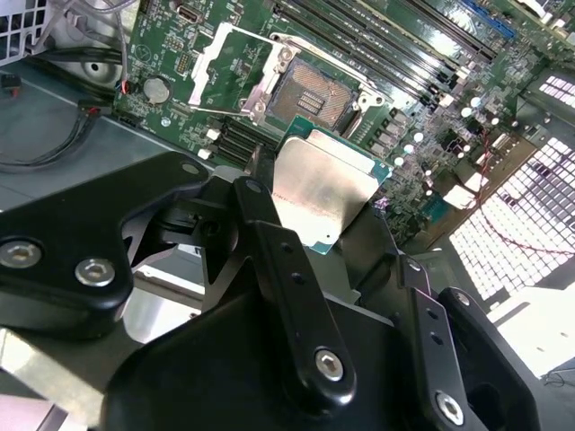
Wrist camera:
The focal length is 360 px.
depth reading for the point at (89, 177) = 9.3in
range offset the point at (218, 132) behind the cpu at (323, 193) = 5.6in
the cover at (203, 65) camera distance = 8.9in
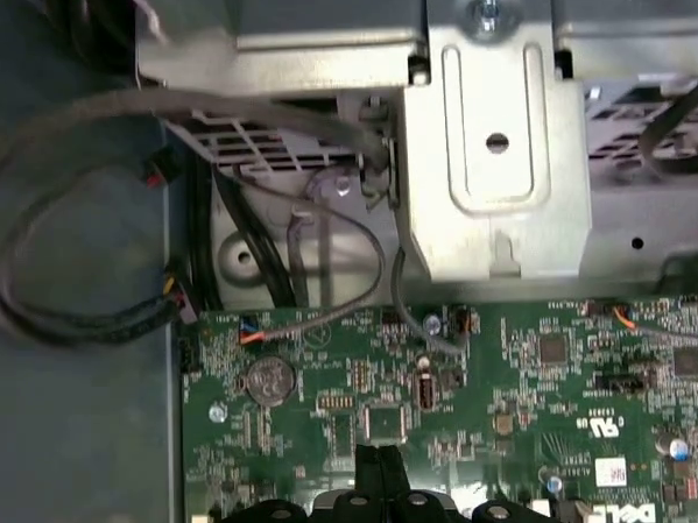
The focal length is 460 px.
depth reading for the point at (489, 185) = 4.8in
range offset the point at (611, 128) behind the metal bracket at (492, 161) = 1.7in
the point at (428, 447) camera distance = 7.7in
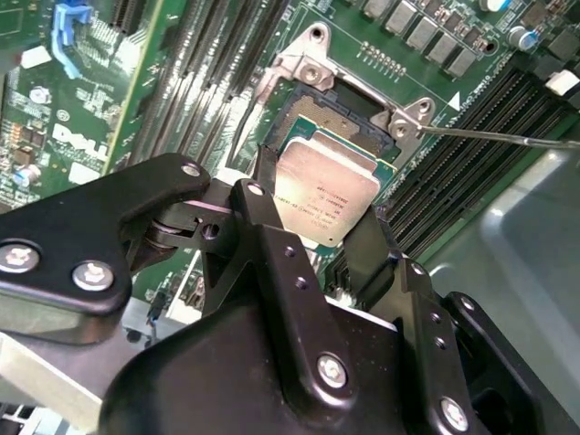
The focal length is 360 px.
depth reading for the point at (247, 320) = 2.8in
range offset the point at (335, 161) behind the point at (250, 238) = 2.1in
the cpu at (323, 193) camera distance = 5.8in
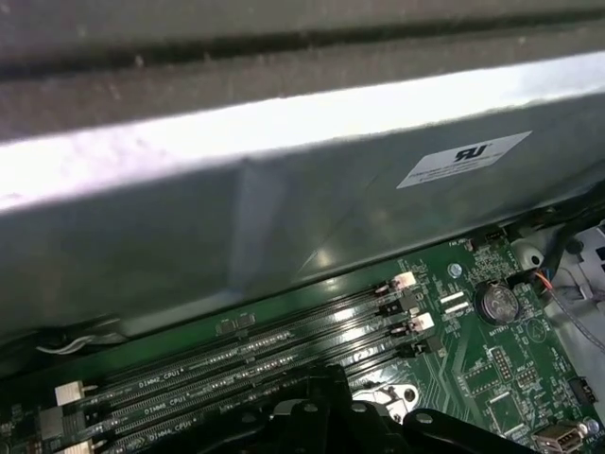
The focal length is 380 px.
depth reading for the point at (93, 260) = 3.1in
the point at (265, 297) camera distance = 6.9in
